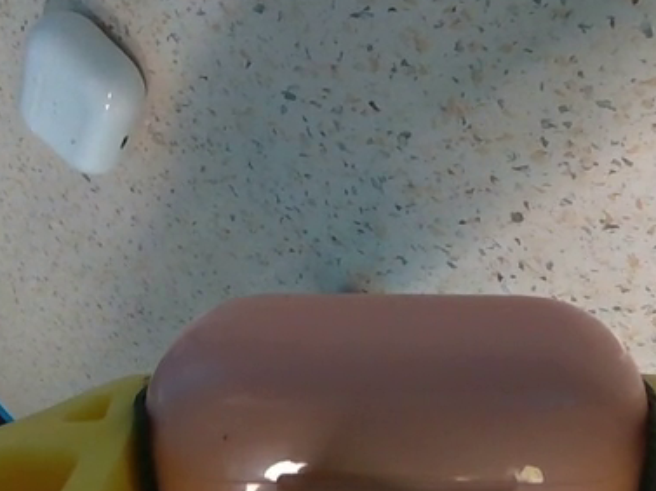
teleop here, will the closed white case at (80, 89) fit between the pads at 0.02 m open? (Y/N) N
When you look at this photo, can you tell me which of the two, the closed white case at (80, 89) or the salmon-pink charging case at (397, 385), is positioned farther away from the camera that took it? the closed white case
